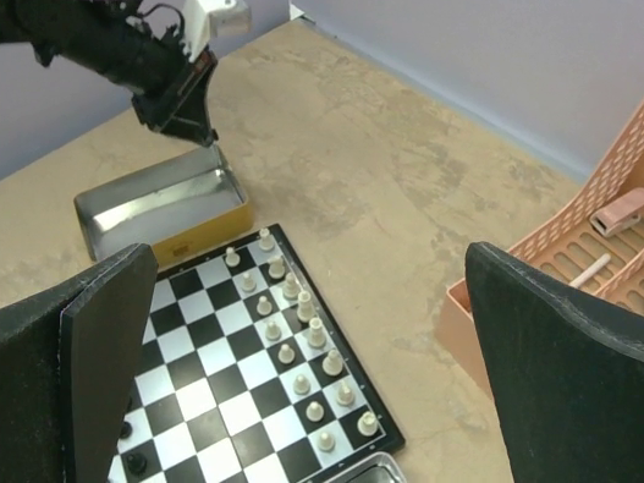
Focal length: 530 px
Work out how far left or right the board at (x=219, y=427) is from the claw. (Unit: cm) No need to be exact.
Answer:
9 centimetres left.
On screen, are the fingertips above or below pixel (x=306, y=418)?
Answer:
In the 2D image, the fingertips are above pixel (x=306, y=418).
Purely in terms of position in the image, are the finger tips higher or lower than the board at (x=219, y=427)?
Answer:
The finger tips are higher in the image.
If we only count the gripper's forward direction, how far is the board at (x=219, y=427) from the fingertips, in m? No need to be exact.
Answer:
The board at (x=219, y=427): 0.06 metres.
